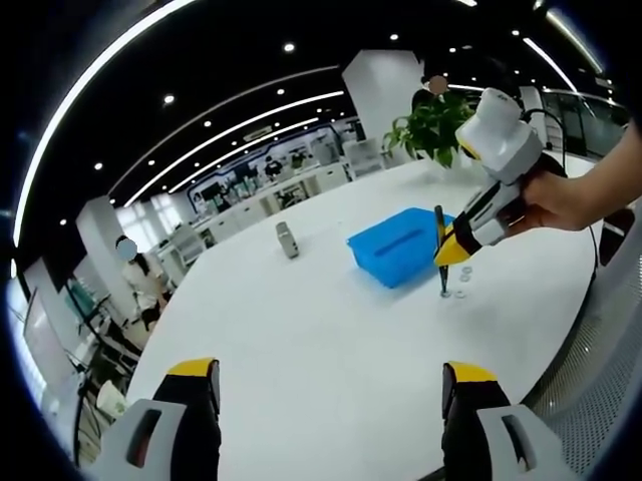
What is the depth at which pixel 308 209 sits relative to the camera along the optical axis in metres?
0.878

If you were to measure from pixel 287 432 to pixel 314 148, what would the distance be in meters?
3.566

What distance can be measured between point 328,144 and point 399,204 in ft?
9.791

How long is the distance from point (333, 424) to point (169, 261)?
3.090 m

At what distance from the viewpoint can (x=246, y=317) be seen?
37.1 centimetres

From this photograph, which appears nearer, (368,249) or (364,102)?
(368,249)

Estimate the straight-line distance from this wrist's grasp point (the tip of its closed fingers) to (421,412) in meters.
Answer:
0.115

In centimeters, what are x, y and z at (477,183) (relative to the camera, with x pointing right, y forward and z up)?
(47.0, 53.6, 24.6)

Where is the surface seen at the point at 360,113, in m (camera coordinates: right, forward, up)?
(0.474, 2.932, 2.463)

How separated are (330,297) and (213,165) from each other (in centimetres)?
534.7

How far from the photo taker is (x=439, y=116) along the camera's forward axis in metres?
0.489

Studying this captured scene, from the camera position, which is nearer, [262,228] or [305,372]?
[305,372]

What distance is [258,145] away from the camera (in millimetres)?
4211

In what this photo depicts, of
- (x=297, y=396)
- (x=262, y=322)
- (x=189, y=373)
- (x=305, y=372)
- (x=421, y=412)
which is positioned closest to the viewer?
(x=189, y=373)

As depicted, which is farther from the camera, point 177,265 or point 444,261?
point 177,265

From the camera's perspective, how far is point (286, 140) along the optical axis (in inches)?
167.54

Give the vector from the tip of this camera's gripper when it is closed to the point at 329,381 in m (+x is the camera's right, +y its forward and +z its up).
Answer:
(-0.007, 0.094, -0.077)

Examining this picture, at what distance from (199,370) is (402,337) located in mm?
213

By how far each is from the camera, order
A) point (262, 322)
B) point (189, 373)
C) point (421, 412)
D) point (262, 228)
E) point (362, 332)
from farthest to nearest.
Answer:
point (262, 228), point (262, 322), point (362, 332), point (421, 412), point (189, 373)

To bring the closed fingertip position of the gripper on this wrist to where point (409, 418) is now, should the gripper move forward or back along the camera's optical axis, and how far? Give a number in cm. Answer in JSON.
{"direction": "forward", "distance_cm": 2.8}

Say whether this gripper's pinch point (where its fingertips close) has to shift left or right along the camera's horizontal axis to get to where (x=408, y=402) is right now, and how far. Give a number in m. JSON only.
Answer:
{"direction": "right", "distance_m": 0.068}

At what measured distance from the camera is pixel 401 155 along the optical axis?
8.097 ft

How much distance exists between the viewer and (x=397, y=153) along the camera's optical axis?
2502 millimetres

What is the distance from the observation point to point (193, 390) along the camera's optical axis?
0.199 ft

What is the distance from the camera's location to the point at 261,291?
433mm

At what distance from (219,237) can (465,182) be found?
104.99 inches

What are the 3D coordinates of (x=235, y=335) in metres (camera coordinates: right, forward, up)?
(-0.172, 0.332, -0.134)
